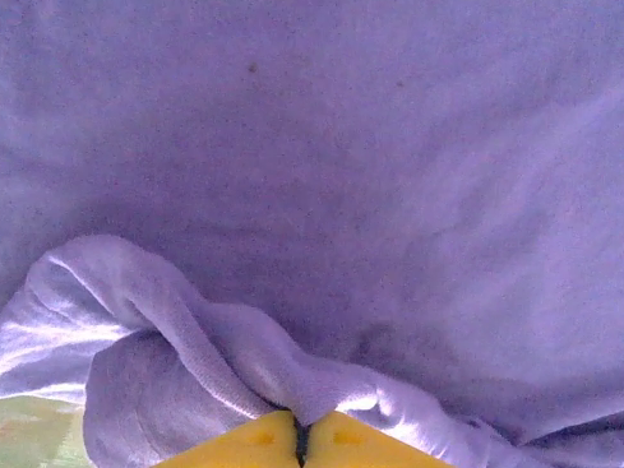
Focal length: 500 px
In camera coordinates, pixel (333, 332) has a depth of 20 cm.
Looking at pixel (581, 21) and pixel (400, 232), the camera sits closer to pixel (581, 21).
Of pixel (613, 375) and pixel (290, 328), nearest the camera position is pixel (290, 328).
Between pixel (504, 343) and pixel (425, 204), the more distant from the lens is pixel (504, 343).
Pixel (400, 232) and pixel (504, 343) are 8 cm apart.
